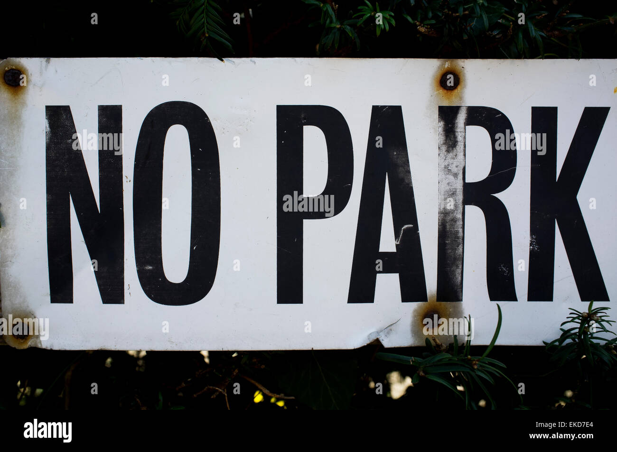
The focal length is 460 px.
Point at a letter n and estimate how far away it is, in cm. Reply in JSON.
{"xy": [84, 205], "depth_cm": 20.9}
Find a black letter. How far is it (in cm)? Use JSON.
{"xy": [154, 203], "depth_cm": 20.9}
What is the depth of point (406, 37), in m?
0.223
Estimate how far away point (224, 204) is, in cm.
21.0
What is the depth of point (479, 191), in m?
0.211
